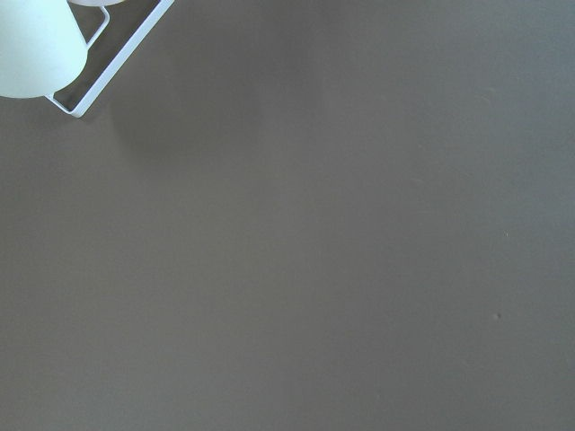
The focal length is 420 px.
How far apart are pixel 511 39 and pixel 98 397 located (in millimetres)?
470

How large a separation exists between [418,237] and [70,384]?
32.3cm

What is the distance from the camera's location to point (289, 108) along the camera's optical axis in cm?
35.9

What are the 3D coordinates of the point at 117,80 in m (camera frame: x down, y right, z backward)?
(-0.118, -0.146, -0.358)

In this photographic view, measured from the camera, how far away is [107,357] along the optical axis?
357 millimetres

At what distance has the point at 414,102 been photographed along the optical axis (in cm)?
36.0

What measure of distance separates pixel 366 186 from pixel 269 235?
0.305 feet

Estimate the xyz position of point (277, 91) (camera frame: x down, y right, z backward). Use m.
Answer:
(-0.109, -0.009, -0.359)

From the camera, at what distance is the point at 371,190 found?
360 mm

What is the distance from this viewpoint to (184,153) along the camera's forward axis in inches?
14.10

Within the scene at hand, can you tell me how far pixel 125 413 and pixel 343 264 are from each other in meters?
0.23

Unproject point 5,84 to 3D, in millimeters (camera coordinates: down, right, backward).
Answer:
(-83, -175, -257)

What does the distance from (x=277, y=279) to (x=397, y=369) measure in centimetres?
12.9

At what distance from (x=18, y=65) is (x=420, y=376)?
37.5 centimetres

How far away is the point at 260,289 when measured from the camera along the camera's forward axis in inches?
14.11

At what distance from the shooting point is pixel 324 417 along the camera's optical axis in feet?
1.17

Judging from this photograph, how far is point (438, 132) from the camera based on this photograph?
1.181 ft

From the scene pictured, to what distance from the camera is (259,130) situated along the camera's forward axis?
1.177 feet
